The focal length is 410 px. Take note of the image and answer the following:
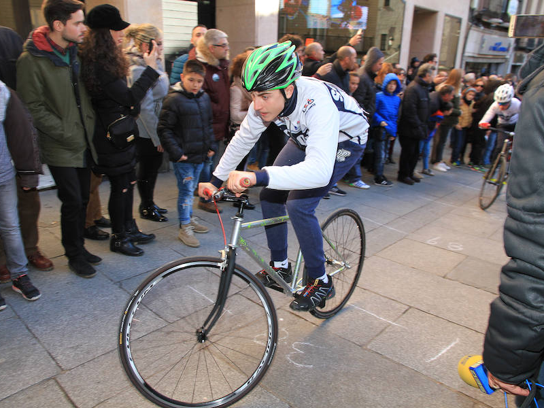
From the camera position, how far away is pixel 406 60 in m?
15.7

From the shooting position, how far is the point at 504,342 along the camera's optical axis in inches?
51.9

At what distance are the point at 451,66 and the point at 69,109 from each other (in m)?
19.1

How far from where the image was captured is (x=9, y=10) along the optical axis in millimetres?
6423

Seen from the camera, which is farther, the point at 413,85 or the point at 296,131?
the point at 413,85

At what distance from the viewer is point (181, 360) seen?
8.52 ft

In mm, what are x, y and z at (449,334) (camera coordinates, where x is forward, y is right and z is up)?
(3250, 1390, -1018)

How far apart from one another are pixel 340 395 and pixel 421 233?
3476 millimetres

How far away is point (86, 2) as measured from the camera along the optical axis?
705 cm

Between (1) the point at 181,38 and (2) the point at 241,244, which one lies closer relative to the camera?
(2) the point at 241,244

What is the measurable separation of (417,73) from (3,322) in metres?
7.59

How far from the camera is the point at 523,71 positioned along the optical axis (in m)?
1.54

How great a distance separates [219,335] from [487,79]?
38.3 feet

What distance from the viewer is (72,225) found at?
3.71 metres

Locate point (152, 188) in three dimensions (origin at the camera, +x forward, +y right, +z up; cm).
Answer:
(523, -151, 20)

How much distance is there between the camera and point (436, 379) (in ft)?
8.97

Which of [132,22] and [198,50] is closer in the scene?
[198,50]

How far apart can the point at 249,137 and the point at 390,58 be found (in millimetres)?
14138

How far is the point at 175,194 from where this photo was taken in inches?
251

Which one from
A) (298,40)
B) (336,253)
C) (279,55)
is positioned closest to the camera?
(279,55)

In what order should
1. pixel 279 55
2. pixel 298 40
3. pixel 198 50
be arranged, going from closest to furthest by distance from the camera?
pixel 279 55 < pixel 198 50 < pixel 298 40

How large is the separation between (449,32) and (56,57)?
18.4 metres

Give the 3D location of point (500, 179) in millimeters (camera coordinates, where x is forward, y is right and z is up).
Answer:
(6691, 3680, 399)
